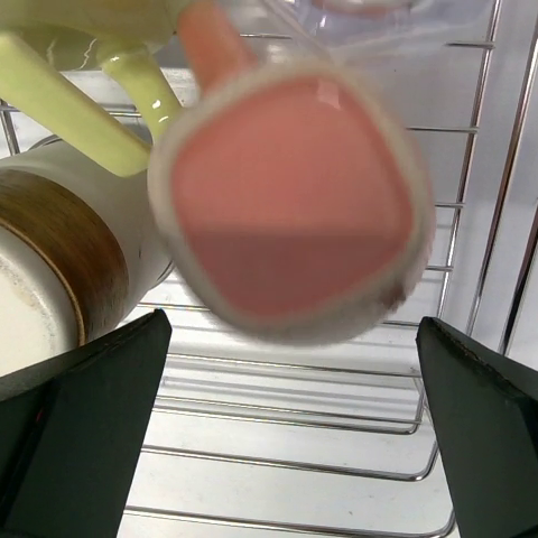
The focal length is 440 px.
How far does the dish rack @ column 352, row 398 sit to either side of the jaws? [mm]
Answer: 31 right
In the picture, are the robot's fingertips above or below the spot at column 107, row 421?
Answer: above
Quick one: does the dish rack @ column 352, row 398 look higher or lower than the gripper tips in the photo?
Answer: lower
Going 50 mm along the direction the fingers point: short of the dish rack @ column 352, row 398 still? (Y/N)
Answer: N
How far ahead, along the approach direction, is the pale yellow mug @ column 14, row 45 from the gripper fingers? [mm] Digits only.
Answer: 11
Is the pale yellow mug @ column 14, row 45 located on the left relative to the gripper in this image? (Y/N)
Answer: Y
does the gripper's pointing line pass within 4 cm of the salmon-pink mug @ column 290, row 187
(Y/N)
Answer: N
